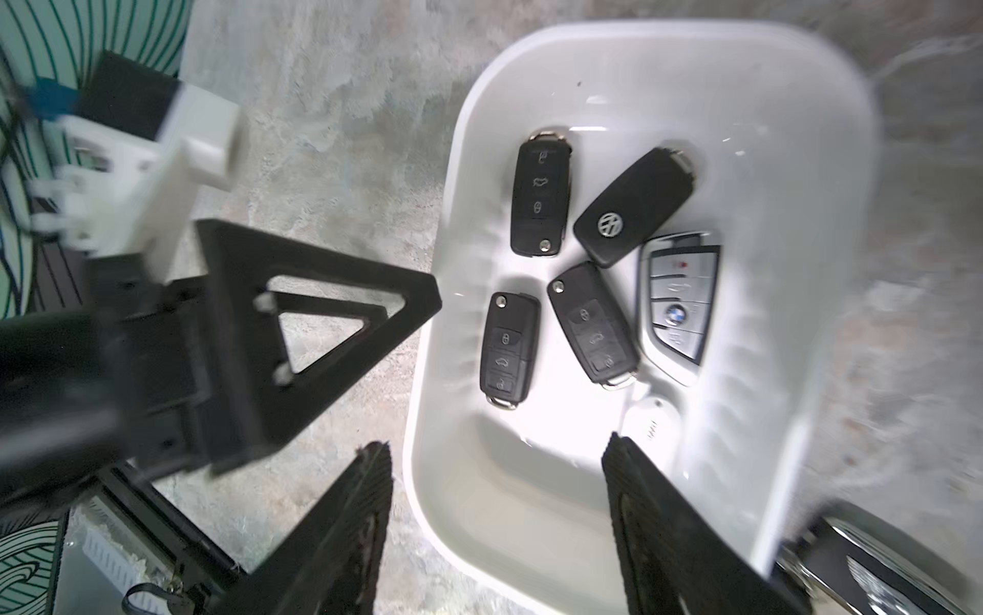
Q: Is the black car key @ (650, 190) to your left, gripper-wise?
A: no
Q: how far ahead of the gripper tips is the black car key @ (650, 190) along its axis
Use inches. Answer in a sentence.
A: It's 5.1 in.
Q: Going by the picture from the wrist, should the gripper shift up or shift down to point at the black car key @ (650, 190)? Answer in a sentence.
A: The answer is up.
